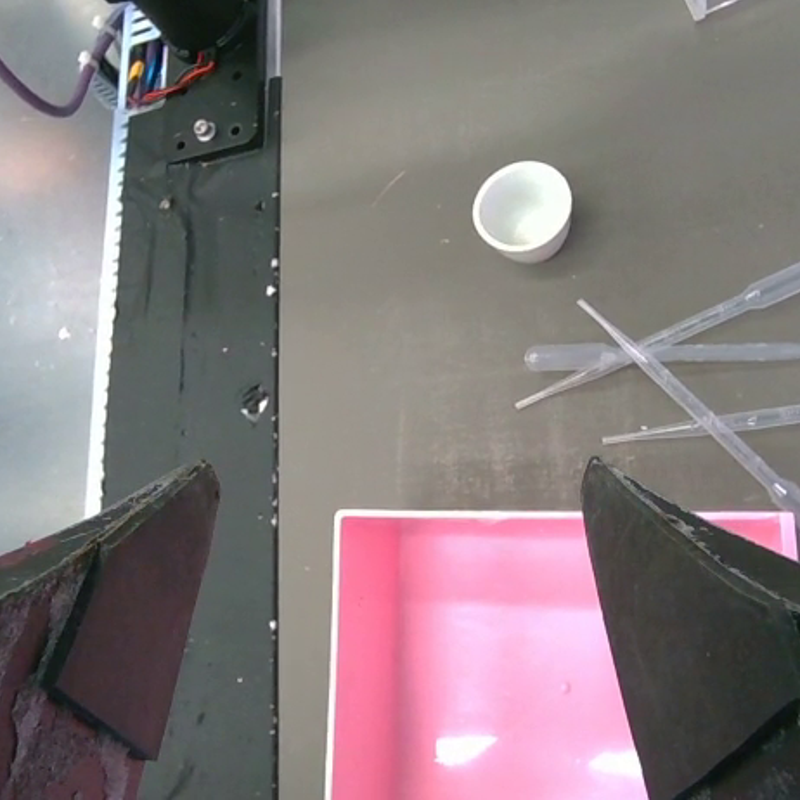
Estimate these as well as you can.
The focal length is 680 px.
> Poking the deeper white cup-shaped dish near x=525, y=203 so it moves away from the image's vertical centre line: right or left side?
left
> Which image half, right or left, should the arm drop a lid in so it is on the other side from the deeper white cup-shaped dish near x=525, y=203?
left
